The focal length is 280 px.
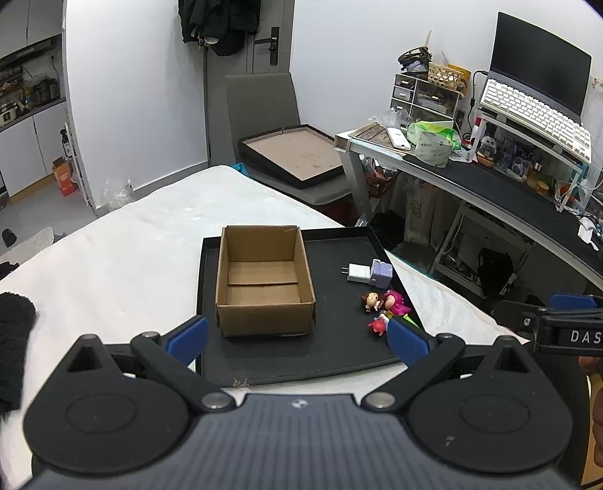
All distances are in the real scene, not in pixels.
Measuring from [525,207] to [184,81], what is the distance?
190.1 cm

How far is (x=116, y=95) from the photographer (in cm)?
119.2

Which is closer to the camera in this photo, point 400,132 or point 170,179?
point 400,132

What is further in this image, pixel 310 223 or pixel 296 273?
pixel 310 223

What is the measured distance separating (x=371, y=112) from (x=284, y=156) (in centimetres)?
40.7

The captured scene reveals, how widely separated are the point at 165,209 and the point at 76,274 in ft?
1.105

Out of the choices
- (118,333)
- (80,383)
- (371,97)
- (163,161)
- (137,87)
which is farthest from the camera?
(163,161)

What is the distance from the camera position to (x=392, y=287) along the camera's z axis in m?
0.603

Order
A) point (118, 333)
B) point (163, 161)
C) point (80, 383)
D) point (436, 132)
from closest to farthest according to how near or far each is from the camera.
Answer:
point (80, 383), point (118, 333), point (436, 132), point (163, 161)

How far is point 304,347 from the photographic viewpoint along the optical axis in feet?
1.562

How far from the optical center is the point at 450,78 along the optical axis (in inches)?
25.32

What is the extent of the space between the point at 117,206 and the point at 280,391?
1.556 metres

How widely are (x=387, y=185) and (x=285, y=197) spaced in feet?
1.175

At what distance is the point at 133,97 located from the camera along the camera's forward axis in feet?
4.221

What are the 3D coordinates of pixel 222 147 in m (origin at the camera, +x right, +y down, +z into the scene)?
(-0.520, -0.717, 1.797)

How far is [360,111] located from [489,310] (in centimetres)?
93.4

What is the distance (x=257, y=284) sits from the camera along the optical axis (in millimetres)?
564

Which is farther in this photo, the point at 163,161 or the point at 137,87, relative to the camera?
the point at 163,161

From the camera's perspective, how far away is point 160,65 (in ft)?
4.226

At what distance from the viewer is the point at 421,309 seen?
55.3 cm

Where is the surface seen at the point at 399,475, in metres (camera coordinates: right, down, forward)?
(0.018, 0.040, 0.036)

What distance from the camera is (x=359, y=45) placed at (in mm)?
892

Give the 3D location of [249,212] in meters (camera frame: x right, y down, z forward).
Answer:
(-0.138, -0.111, 0.784)
